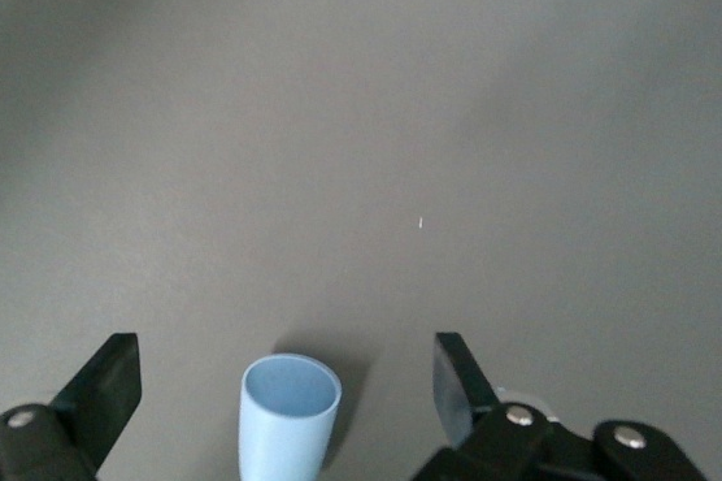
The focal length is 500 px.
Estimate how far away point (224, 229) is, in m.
0.43
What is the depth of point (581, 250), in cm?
40.0
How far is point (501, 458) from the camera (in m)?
0.09
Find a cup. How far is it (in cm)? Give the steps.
Pixel: (290, 420)
Opposite edges: (239, 418), (335, 418)
Size in pixels = 335 - 239 = 96 px
Actual size ~ 7.3 cm
Depth = focal length * actual size / size in pixels = 500 * 7.3 / 96 = 38.0 cm
